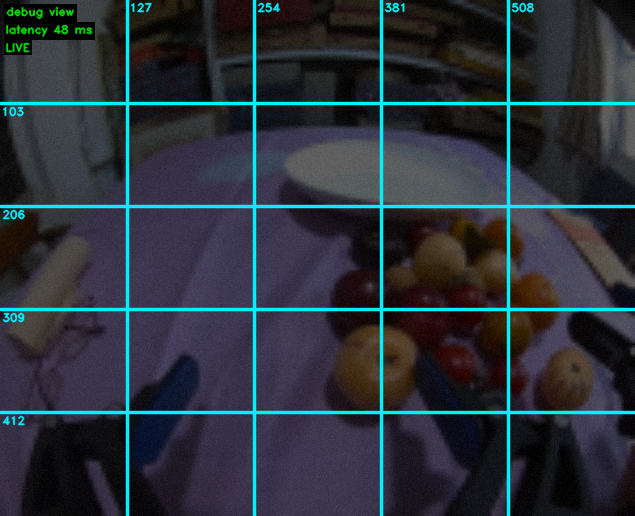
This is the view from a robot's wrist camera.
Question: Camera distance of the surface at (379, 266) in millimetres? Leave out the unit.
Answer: 212

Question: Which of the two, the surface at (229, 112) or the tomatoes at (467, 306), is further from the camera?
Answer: surface at (229, 112)

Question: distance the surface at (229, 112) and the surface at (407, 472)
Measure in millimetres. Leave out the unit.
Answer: 1500

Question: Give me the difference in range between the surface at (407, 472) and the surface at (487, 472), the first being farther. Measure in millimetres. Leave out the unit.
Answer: 58

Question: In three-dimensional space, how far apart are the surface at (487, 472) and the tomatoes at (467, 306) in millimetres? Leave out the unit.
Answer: 130

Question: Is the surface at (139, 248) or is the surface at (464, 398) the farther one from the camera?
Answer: surface at (139, 248)

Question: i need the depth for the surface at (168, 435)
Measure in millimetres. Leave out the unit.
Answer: 66

